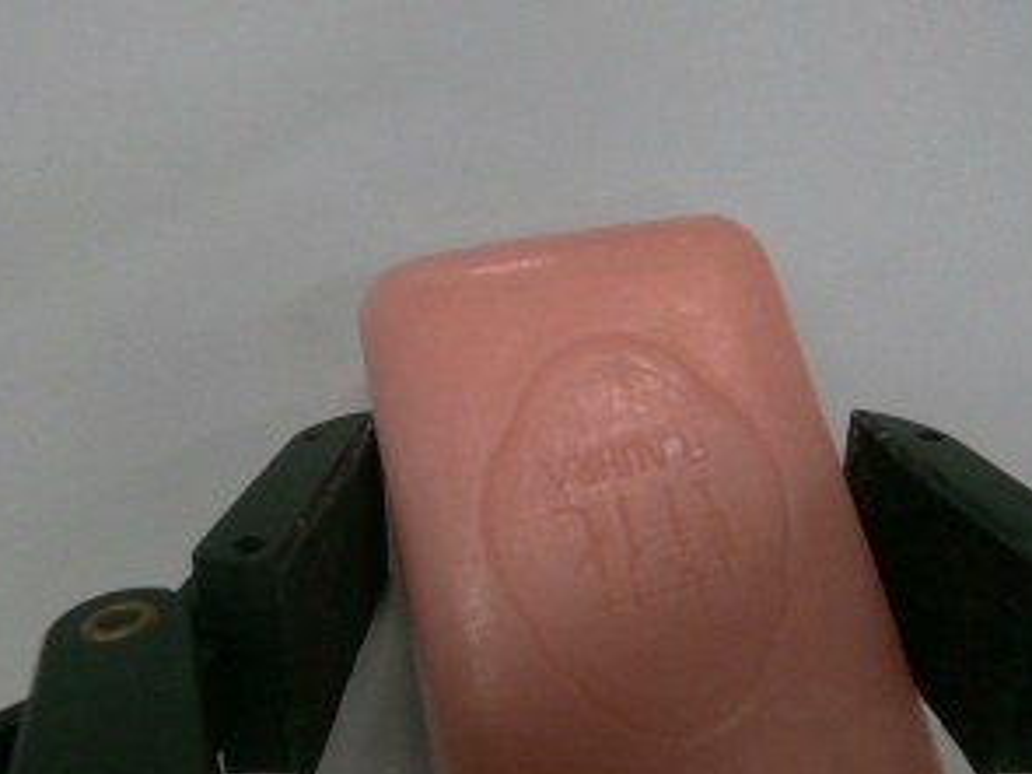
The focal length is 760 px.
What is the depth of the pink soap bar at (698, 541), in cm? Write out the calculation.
Actual span ~ 5.1 cm
Endpoints: (408, 591), (856, 514)
Span in the image = sqrt((856 - 408)**2 + (591 - 514)**2) = 455 px
Depth = focal length * actual span / span in the image = 760 * 5.1 / 455 = 8.5 cm
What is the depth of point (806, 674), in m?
0.08
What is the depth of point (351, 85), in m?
0.13
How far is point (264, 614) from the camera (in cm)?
6.5
